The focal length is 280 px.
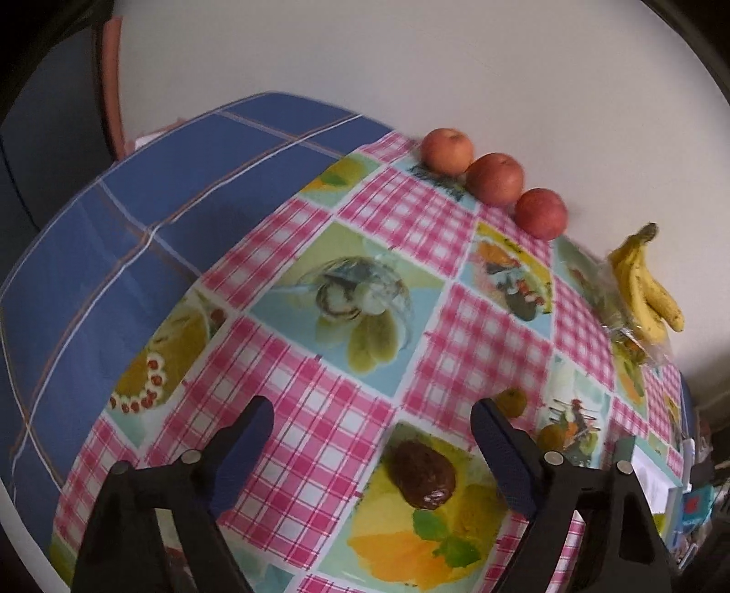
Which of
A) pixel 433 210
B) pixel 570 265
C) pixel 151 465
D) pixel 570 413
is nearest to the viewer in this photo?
pixel 151 465

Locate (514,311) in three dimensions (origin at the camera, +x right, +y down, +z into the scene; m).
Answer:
(0.138, -0.009, 0.241)

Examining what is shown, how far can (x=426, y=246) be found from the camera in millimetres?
249

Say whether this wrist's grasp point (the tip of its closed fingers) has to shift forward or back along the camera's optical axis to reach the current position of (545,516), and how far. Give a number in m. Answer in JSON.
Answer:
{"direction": "back", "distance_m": 0.086}

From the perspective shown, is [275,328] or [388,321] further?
[388,321]

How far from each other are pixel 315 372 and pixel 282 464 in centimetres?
6.2

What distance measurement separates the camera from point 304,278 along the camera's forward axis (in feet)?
0.671

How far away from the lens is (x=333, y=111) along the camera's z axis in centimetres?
37.1

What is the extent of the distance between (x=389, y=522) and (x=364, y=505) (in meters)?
0.021

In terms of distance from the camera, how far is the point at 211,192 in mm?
225

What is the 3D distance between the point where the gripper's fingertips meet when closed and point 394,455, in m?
0.057

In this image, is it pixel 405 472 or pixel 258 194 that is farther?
pixel 258 194

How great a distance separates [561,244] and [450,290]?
273 mm

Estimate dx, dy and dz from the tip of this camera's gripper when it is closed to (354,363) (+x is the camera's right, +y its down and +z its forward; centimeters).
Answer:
(-1.0, -0.7, 5.3)

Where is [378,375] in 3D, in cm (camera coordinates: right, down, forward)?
(0.6, 3.6, 18.4)

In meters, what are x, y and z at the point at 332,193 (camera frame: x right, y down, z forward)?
(-0.037, -0.126, 0.255)

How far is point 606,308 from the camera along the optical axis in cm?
26.8

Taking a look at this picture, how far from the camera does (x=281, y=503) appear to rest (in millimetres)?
131

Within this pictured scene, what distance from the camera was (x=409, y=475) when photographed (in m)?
0.138

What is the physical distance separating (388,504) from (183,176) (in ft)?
1.172

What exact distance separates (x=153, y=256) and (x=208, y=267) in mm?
58

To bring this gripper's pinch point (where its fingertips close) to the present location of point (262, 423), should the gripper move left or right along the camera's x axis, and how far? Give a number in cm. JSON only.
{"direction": "left", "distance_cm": 4.0}

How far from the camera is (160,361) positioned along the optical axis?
0.485ft

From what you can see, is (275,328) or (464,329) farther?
(464,329)

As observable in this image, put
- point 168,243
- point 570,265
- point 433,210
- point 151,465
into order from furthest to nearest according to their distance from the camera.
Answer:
point 570,265, point 433,210, point 168,243, point 151,465

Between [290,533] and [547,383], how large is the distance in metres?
0.238

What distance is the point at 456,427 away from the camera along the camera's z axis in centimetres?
18.0
